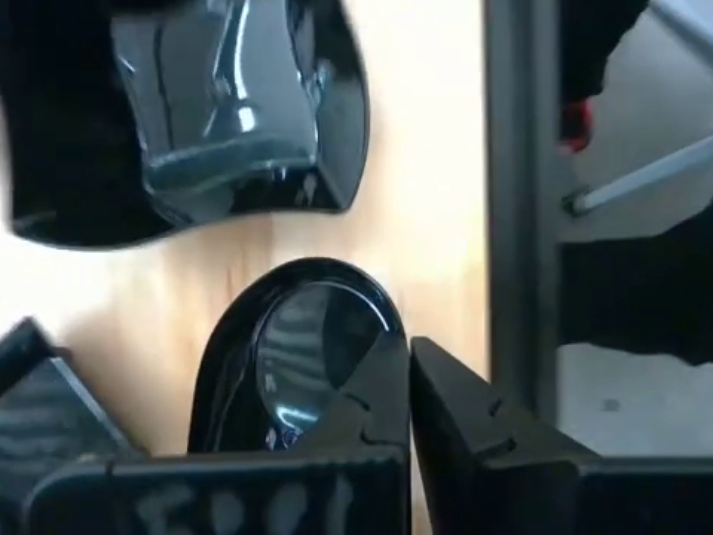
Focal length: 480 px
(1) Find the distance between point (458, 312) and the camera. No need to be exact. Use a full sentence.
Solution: The z-distance from the camera to point (458, 312) is 6 in.
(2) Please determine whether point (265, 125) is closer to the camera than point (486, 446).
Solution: no
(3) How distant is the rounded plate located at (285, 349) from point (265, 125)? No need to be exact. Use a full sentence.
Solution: A string stretched from point (265, 125) to the rounded plate located at (285, 349) would measure 2 in.
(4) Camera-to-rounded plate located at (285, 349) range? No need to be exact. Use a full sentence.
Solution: Relative to the camera, the rounded plate located at (285, 349) sits at a depth of 5 in.
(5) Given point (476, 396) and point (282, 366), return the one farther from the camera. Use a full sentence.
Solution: Of point (476, 396) and point (282, 366), the one sitting further away is point (282, 366).
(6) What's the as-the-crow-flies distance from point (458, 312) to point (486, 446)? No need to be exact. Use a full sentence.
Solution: The real-world distance between point (458, 312) and point (486, 446) is approximately 3 in.
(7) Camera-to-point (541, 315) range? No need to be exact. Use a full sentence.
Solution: The range from the camera to point (541, 315) is 6 in.
